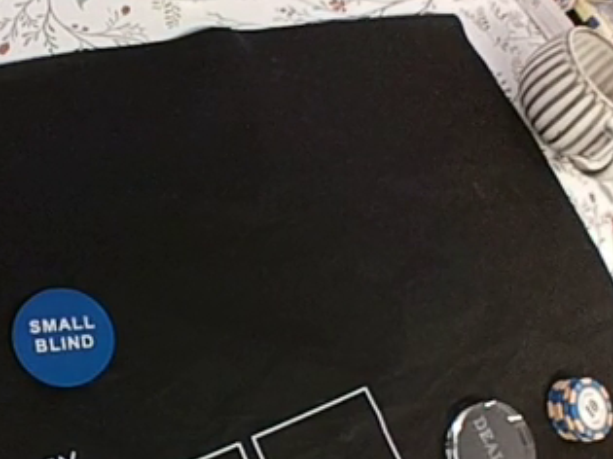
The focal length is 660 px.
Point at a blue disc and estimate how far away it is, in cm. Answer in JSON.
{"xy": [59, 329], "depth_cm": 30.7}
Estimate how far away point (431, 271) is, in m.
0.39
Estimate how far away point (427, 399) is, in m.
0.35
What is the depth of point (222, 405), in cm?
31.8
